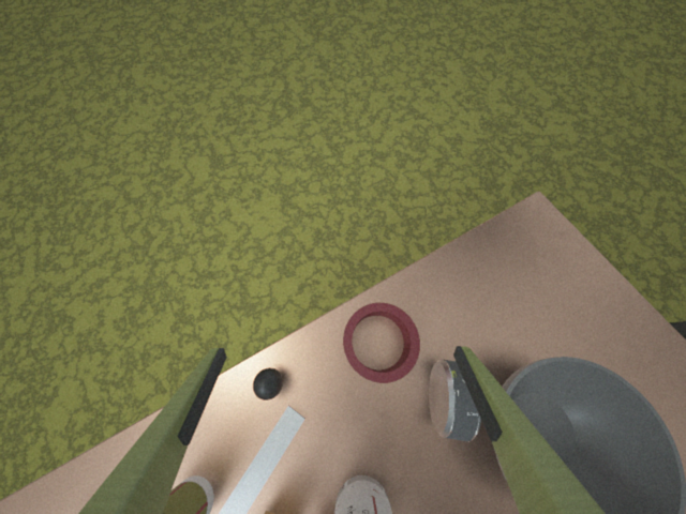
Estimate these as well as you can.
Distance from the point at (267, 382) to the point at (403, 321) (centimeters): 19.2 centimetres
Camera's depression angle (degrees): 70 degrees
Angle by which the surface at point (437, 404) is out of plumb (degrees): 0 degrees
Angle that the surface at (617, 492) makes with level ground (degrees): 57 degrees
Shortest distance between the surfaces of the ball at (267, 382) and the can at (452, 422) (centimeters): 19.7 centimetres
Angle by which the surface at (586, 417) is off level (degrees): 47 degrees
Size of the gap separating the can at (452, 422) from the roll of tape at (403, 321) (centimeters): 2.7 centimetres
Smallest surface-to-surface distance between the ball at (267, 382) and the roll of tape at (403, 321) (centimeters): 9.1 centimetres
